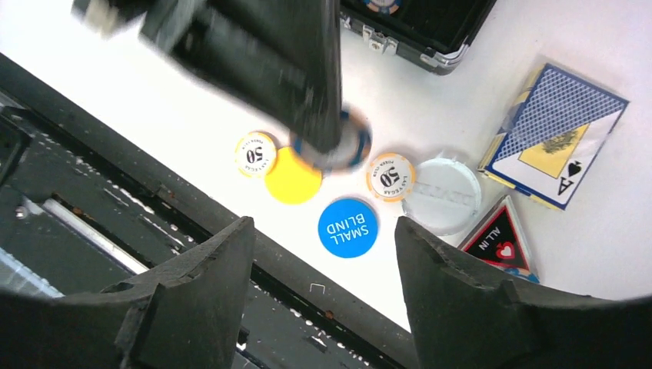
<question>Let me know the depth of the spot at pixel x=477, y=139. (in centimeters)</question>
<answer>26.8</answer>
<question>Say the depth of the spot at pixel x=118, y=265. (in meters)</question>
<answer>0.304</answer>
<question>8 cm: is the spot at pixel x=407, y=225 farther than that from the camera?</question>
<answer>Yes</answer>
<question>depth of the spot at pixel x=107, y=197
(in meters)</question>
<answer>0.306</answer>
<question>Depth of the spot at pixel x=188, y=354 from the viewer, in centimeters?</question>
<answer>7.7</answer>
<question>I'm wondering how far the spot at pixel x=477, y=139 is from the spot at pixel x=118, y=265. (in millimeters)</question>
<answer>336</answer>
